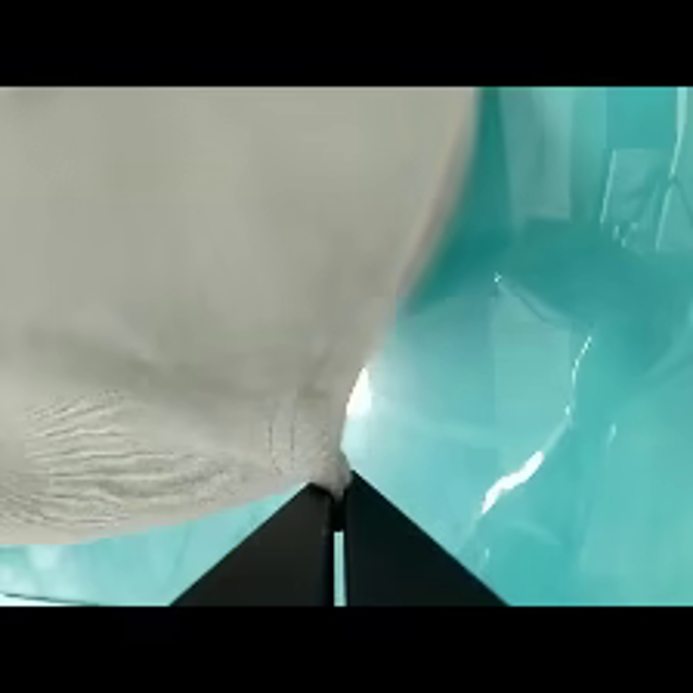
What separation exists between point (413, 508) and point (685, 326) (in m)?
0.118

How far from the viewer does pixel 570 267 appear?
0.756 ft

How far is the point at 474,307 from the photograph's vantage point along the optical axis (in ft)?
0.806

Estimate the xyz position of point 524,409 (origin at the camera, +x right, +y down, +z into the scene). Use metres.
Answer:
(0.080, 0.009, 0.252)

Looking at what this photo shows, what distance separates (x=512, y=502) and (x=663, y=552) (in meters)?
0.053

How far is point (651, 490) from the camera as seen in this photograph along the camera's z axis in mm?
247

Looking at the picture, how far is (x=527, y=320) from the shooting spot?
0.241 meters

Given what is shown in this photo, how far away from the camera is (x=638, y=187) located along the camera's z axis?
216 mm

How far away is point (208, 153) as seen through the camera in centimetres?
25.5

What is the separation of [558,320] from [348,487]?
12.0 centimetres

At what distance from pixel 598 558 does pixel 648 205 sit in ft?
0.417

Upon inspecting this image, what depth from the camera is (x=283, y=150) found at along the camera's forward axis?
0.247 m

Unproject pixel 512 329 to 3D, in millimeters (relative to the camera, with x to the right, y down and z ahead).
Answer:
(73, -19, 244)

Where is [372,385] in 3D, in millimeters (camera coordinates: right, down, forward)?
(27, 0, 268)

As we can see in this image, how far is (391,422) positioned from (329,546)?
0.457ft

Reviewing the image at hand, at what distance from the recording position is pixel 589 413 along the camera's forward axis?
24.5 cm

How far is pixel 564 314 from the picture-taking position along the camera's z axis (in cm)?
23.6

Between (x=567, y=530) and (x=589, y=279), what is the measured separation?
9.4cm
